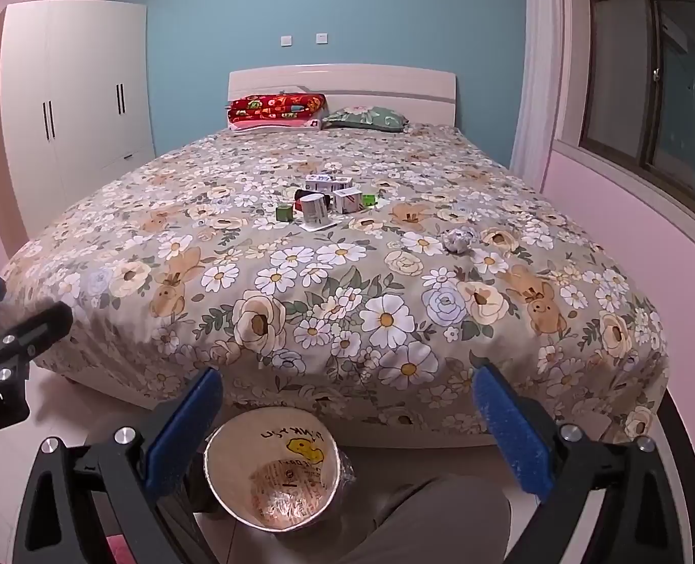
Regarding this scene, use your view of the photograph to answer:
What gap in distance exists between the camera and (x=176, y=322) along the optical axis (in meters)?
0.424

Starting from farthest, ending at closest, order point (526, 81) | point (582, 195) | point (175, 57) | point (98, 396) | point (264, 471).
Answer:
point (175, 57)
point (526, 81)
point (582, 195)
point (98, 396)
point (264, 471)

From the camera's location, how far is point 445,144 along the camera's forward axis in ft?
5.097

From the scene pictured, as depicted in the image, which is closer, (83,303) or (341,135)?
(83,303)

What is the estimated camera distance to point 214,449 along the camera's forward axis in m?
0.481

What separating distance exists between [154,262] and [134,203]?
0.483 m

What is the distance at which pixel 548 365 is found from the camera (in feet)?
1.294

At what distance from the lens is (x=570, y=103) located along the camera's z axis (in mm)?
1391

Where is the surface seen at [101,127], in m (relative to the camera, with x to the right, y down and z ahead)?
(-1.911, -1.210, 1.621)

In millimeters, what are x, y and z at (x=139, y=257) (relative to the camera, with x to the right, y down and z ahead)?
(-408, -48, 513)

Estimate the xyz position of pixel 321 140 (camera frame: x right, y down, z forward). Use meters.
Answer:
(-0.139, -0.748, 1.523)

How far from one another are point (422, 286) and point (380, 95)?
2.106 metres

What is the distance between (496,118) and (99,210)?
8.442 ft

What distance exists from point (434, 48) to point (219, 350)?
243.5 cm

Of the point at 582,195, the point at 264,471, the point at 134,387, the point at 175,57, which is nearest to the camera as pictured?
the point at 134,387

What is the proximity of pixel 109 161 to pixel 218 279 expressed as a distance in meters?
2.396

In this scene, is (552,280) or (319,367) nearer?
(319,367)

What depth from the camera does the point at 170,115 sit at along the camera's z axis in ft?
7.244

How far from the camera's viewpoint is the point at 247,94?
2058mm

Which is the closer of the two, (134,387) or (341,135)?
(134,387)

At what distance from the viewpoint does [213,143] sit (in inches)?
63.62

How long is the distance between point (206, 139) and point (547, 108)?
7.372ft

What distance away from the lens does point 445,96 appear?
77.42 inches
